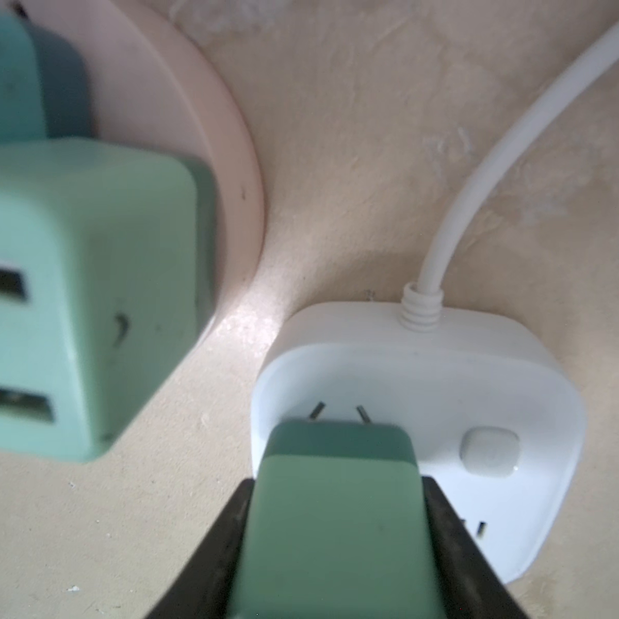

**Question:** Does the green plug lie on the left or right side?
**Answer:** left

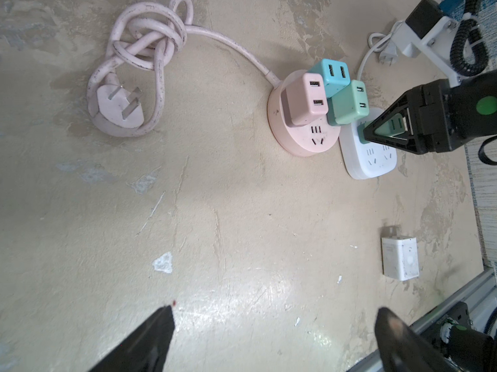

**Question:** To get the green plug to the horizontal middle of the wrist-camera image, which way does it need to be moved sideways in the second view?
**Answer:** left

